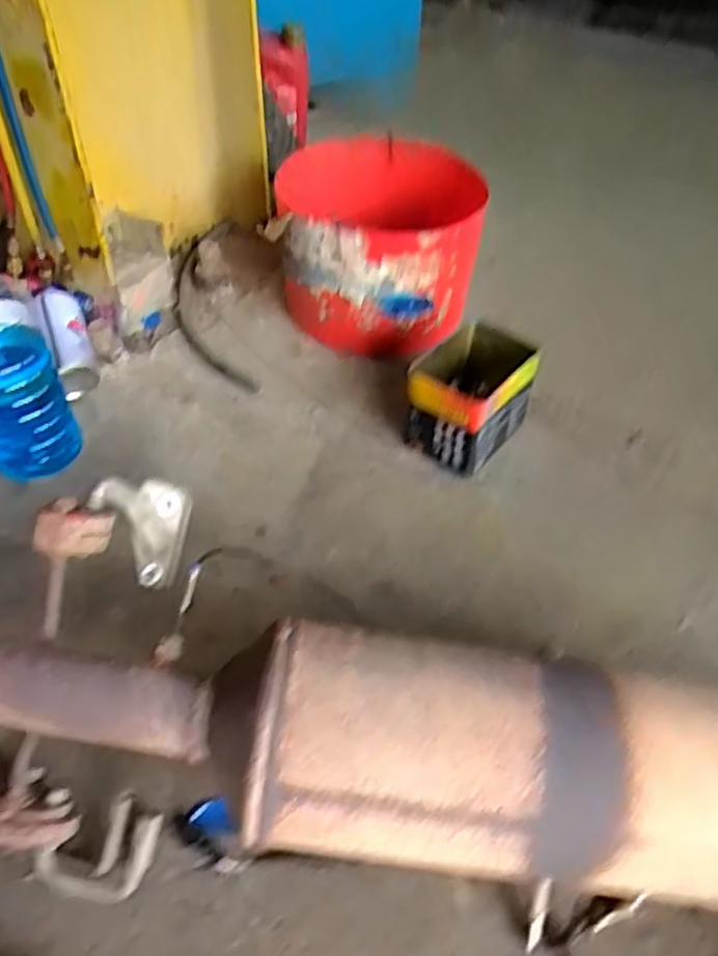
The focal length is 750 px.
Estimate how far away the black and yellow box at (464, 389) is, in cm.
86.6
